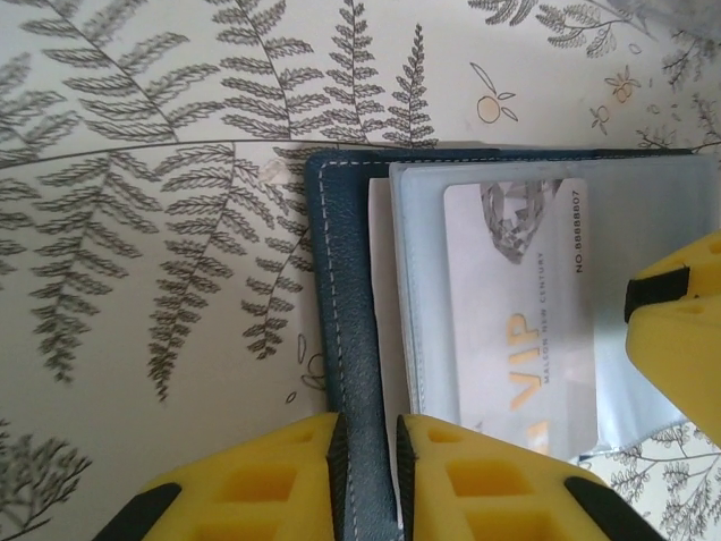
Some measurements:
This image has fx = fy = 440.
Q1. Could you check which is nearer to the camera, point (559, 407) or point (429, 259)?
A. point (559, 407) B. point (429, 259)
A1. B. point (429, 259)

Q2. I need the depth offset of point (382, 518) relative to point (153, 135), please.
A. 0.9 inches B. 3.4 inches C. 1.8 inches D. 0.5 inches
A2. A. 0.9 inches

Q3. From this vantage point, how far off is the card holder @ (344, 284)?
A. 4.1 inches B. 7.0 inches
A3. A. 4.1 inches

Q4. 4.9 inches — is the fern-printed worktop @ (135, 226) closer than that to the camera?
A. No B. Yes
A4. B. Yes

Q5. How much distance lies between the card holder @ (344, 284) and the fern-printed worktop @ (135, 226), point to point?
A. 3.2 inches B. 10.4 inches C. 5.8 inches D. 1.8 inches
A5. D. 1.8 inches

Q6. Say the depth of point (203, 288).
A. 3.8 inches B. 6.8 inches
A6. A. 3.8 inches

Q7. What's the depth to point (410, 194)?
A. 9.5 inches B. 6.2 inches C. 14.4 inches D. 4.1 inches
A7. D. 4.1 inches

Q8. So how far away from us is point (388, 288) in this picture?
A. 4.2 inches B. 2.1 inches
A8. A. 4.2 inches

